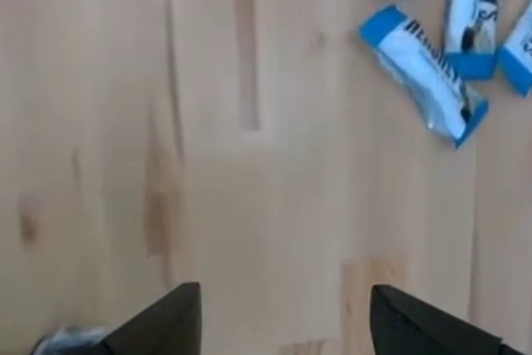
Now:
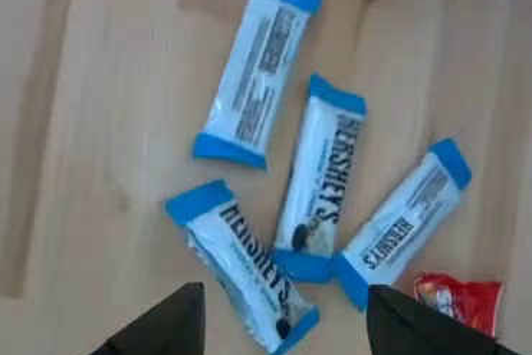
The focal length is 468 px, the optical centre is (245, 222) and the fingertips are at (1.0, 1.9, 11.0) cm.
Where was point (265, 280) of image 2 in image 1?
[449, 77]
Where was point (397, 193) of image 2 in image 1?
out of view
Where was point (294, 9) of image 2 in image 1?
out of view
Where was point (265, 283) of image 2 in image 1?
[448, 79]
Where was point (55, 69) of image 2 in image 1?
out of view
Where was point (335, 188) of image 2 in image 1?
out of view
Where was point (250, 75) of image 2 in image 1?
out of view
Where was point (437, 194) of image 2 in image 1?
out of view
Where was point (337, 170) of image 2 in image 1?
out of view
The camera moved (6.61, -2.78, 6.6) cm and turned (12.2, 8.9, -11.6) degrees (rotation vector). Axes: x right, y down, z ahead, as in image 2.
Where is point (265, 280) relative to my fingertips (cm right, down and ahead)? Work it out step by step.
Same point in image 1: (449, 77)
Lens distortion: small
With the camera's turn undone = (449, 77) rotated by (-12.2, -8.9, 11.6) degrees = (375, 218)
Shift in x = 375 − 265 = 110 px
Pixels from centre = 375 − 245 = 130 px
Depth = (focal length × move right − pixels from centre × move ahead) / shift = (468 × 6.61 − 130 × 6.6) / 110 = (3093.48 − 858) / 110 = 2235.48 / 110 = 20.3 cm
Right of the camera = (x − centre x) × depth / focal length = (265 − 245) × 20.3 / 468 = 0.9 cm
Down from the camera = (y − centre y) × depth / focal length = (280 − 222) × 20.3 / 468 = 2.5 cm
Offset = (right, down, depth) − fingertips = (0.9, 2.5, 20.3) − (1.0, 1.9, 11.0) = (-0.1, 0.6, 9.3) cm
Would the fingertips close on that exact spot? no
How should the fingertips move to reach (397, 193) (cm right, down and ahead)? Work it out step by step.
Same point in image 1: out of view, so can't triangulate
Depth ≈ 23.2 cm
Right of the camera = (x − centre x) × depth / focal length = (397 − 245) × 23.2 / 468 = 7.5 cm
Down from the camera = (y − centre y) × depth / focal length = (193 − 222) × 23.2 / 468 = -1.4 cm
Offset = (right, down, depth) − fingertips = (7.5, -1.4, 23.2) − (1.0, 1.9, 11.0) = (6.5, -3.3, 12.2) cm
Would the fingertips close on that exact spot? no
